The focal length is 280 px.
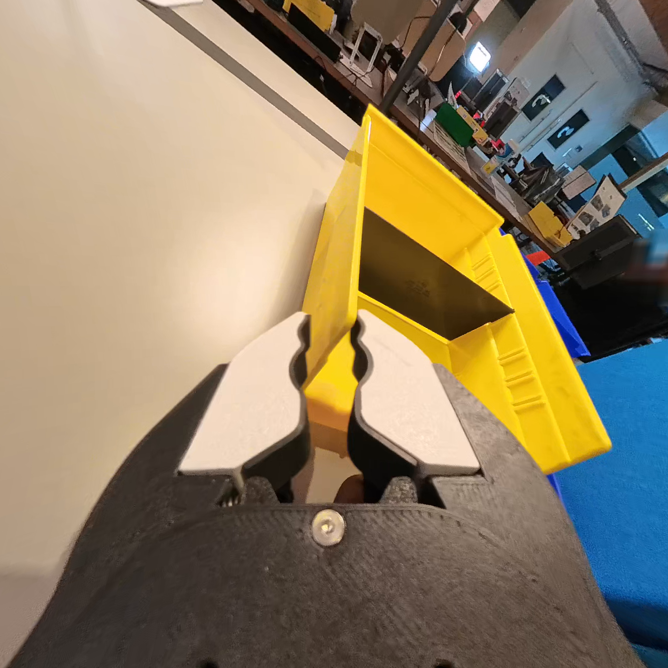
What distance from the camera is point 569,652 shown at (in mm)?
37

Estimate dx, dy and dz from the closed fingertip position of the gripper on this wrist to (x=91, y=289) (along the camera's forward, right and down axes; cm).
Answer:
(1.5, -13.7, -1.7)

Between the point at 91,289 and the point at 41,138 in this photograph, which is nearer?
the point at 91,289

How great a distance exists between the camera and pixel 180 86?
0.296 meters

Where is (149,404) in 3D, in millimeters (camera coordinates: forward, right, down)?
(149, -98, 37)

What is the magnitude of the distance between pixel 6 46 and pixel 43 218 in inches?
6.45

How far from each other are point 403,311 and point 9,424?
0.282m

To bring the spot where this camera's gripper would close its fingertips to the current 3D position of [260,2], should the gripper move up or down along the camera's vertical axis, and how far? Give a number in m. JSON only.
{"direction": "up", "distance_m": 1.339}

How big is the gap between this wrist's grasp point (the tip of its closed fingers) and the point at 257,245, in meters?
0.142

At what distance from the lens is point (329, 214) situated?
0.849 ft

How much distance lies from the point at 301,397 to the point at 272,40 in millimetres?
1837

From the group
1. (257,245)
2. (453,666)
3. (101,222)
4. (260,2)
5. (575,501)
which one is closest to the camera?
(453,666)

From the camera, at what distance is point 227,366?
0.307 feet

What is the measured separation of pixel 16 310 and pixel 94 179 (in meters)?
0.110

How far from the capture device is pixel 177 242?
8.06 inches

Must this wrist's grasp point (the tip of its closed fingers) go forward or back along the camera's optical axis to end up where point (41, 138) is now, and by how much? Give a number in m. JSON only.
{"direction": "forward", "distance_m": 0.042}

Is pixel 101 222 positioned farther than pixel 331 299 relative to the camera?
Yes

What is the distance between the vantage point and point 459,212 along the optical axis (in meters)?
0.345

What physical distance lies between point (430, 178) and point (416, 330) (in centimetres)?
17.5

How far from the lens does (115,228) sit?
0.184 metres

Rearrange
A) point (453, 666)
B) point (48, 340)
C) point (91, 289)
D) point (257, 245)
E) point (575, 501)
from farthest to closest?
1. point (575, 501)
2. point (257, 245)
3. point (91, 289)
4. point (48, 340)
5. point (453, 666)

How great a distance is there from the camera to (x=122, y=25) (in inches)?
11.50

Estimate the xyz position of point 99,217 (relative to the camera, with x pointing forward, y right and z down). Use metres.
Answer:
(0.182, -0.152, -0.076)

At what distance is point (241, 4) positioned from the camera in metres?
1.277

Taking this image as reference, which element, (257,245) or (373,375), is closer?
(373,375)

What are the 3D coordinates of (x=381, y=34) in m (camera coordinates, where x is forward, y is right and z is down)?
(1.396, 0.238, -1.490)

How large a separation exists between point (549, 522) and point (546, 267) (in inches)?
227.81
